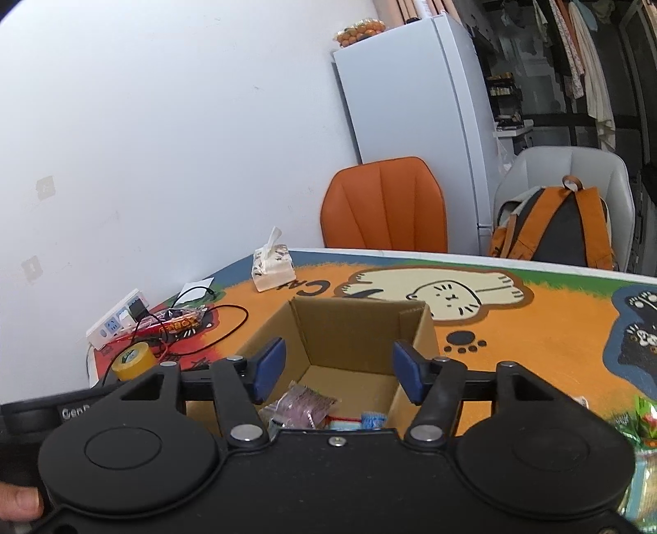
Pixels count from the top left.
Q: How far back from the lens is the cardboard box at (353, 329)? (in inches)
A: Roughly 12.4 inches from the viewpoint.
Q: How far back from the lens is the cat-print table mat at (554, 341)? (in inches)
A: Roughly 11.5 inches from the viewpoint.
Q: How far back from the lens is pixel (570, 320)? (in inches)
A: Roughly 12.2 inches from the viewpoint.
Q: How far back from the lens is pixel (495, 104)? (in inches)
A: Roughly 95.3 inches from the viewpoint.
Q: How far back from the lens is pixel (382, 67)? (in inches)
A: Roughly 39.5 inches from the viewpoint.
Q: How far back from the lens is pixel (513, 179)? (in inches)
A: Roughly 31.9 inches from the viewpoint.
